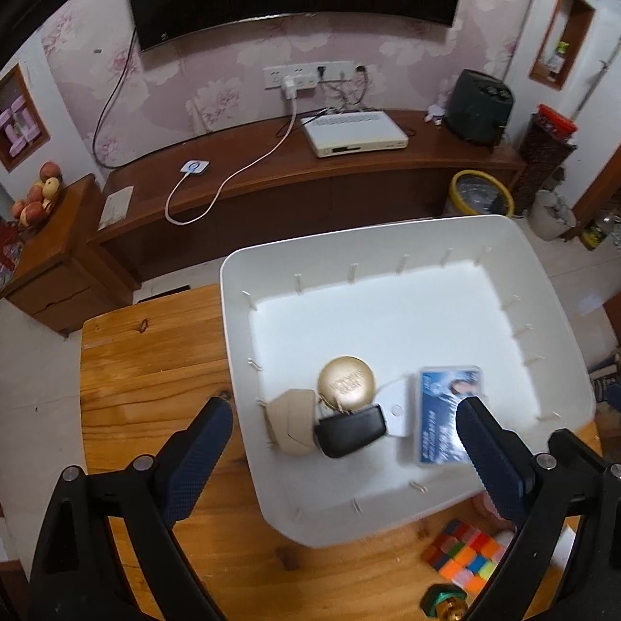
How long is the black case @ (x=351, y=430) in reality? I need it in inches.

2.3 in

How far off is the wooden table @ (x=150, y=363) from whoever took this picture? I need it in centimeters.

26.1 cm

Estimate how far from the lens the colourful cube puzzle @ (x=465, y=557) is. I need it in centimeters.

16.5 cm

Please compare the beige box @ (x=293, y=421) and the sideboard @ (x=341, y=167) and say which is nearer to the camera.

The beige box

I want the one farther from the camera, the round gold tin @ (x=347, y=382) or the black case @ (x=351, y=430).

The round gold tin

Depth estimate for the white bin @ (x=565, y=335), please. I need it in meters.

0.222 m

